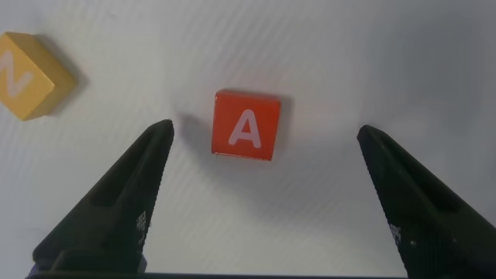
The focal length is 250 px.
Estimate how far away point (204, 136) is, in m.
0.136
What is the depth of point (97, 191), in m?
0.082
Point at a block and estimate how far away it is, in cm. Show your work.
Location: (246, 111)
Endpoints: (214, 120), (277, 128)
Span in pixels = sqrt((277 - 214)**2 + (128 - 120)**2) = 64 px
True span ~ 2.9 cm
Distance = focal length * true span / span in pixels = 250 * 2.9 / 64 = 11.3 cm
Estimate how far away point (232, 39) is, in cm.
12.0
